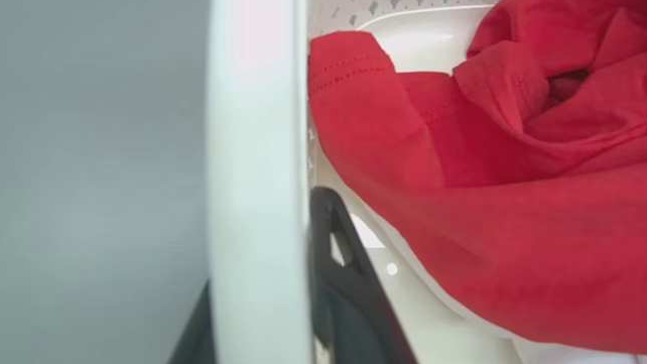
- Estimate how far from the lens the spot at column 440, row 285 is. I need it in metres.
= 0.166
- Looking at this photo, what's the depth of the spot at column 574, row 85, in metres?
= 0.190
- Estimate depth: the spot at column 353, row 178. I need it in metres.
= 0.166
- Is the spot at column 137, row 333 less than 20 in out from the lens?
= yes
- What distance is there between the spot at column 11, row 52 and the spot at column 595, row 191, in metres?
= 0.246
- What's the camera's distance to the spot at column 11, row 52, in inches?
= 8.7
